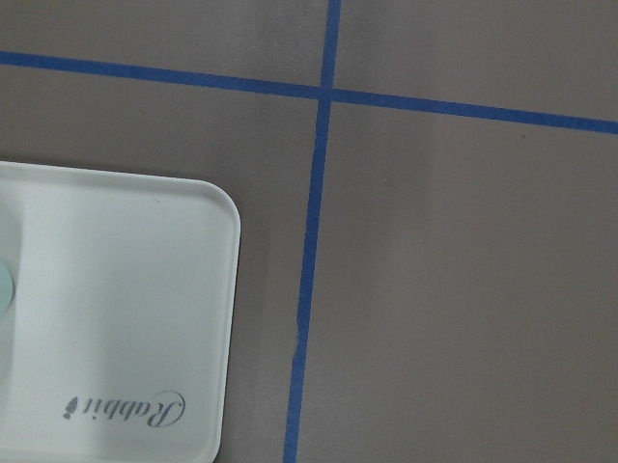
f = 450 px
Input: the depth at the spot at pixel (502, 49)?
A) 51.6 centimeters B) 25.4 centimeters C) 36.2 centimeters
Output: C) 36.2 centimeters
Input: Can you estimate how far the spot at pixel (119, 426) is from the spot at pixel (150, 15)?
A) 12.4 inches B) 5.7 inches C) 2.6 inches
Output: A) 12.4 inches
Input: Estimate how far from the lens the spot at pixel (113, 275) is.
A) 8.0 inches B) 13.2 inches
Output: B) 13.2 inches
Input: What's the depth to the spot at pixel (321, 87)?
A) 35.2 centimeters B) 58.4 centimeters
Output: A) 35.2 centimeters
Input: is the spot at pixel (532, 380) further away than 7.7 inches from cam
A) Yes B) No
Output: A) Yes
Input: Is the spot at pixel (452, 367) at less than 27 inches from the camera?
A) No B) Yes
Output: B) Yes
